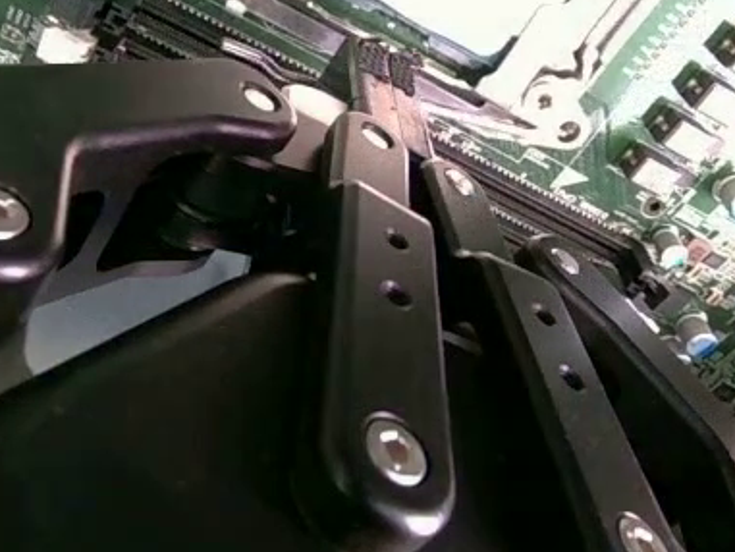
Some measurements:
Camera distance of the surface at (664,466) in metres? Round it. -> 0.11
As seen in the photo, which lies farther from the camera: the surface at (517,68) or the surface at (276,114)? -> surface at (517,68)
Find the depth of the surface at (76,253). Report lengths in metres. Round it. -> 0.09
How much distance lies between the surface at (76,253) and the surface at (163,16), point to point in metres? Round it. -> 0.08
